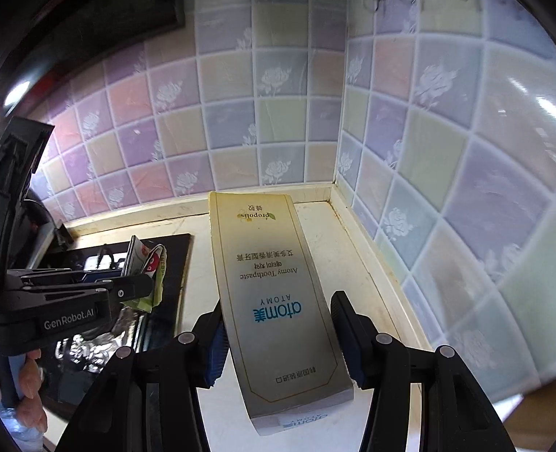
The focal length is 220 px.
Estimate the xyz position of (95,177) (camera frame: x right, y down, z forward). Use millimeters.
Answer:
(-425, -122, 384)

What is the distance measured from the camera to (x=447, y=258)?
0.593 feet

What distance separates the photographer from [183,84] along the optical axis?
32.0cm

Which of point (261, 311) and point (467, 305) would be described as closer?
point (261, 311)

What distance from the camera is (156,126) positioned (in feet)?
1.18

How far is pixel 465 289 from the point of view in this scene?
0.503 feet

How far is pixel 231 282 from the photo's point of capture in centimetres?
10.2

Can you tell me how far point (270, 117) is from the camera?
1.279 ft

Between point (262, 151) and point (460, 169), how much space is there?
0.35 metres

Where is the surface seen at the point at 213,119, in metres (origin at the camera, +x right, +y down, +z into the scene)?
(-0.121, -0.201, 0.375)

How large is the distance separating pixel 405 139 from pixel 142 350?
0.46 meters

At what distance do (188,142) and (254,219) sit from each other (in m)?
0.35

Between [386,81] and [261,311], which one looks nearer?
[261,311]

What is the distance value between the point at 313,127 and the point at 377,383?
0.43 m

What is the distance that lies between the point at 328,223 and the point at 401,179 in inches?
8.63

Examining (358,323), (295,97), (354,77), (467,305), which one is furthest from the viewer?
(295,97)

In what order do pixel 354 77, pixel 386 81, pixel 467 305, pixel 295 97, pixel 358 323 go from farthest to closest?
pixel 295 97 > pixel 354 77 > pixel 386 81 > pixel 467 305 > pixel 358 323

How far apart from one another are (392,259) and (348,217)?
14.8 centimetres

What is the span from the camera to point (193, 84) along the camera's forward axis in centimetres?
32.5

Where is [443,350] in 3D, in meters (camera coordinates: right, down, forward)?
(0.065, 0.047, 0.059)

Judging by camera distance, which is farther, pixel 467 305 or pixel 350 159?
pixel 350 159

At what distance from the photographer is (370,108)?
286 mm

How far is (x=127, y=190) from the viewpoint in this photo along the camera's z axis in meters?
0.42
